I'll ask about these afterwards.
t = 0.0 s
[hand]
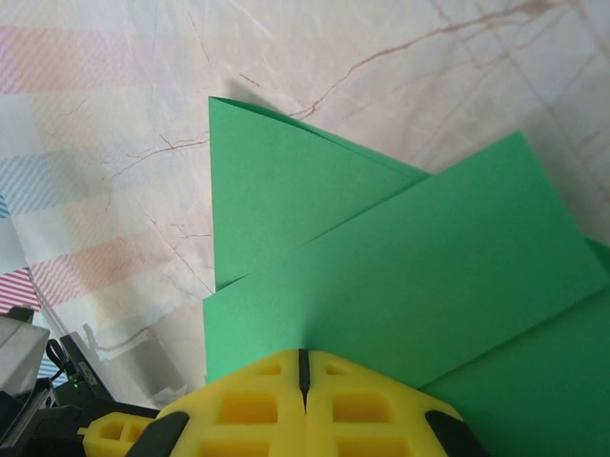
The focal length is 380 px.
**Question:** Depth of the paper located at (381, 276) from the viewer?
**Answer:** ~2.6 inches

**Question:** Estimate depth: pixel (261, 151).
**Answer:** ~3.1 inches

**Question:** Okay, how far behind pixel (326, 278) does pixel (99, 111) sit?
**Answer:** ~2.7 inches

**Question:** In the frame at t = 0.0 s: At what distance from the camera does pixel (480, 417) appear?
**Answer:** ~2.4 inches

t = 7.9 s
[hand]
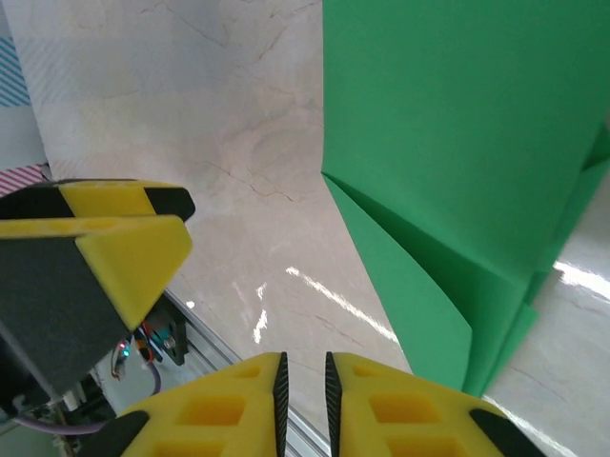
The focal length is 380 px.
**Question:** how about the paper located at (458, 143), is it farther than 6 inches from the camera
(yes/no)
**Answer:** no

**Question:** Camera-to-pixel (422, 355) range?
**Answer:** ~6.3 inches

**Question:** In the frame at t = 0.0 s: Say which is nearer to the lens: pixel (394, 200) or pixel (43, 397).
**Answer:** pixel (394, 200)

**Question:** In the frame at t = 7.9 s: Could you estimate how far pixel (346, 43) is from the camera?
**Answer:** ~5.4 inches

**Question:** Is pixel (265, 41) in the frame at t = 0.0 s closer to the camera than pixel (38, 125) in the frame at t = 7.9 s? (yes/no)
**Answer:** yes

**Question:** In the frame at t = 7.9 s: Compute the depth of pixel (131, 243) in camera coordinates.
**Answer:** ~4.9 inches

